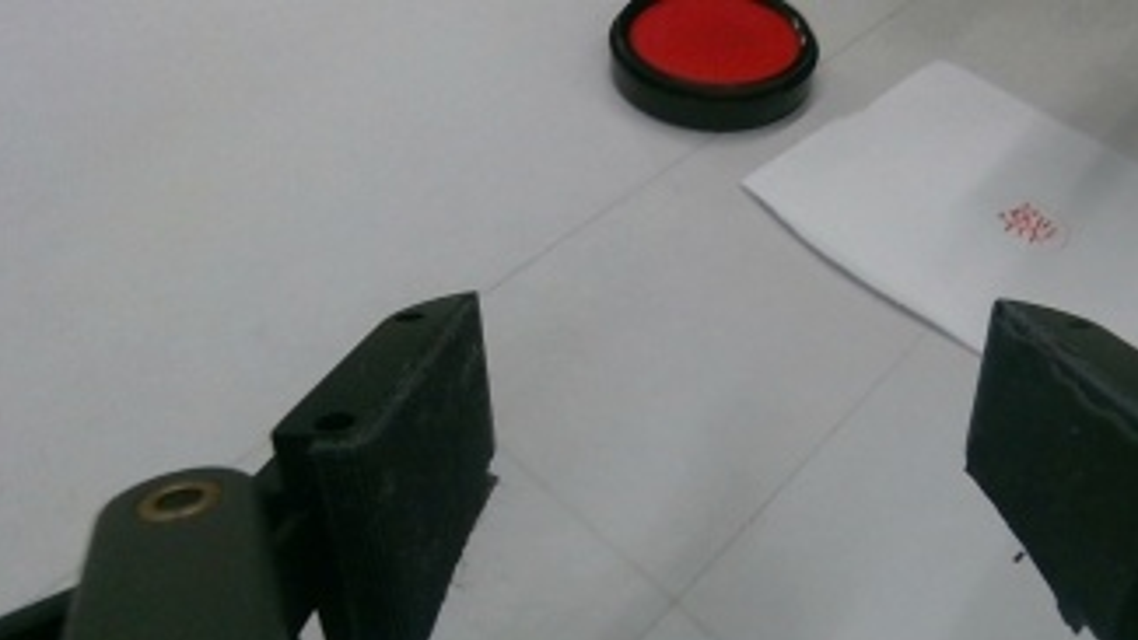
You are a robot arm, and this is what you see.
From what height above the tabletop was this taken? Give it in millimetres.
about 151 millimetres
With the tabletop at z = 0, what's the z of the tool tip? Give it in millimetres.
about 64 millimetres
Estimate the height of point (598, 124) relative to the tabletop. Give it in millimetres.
about 0 millimetres
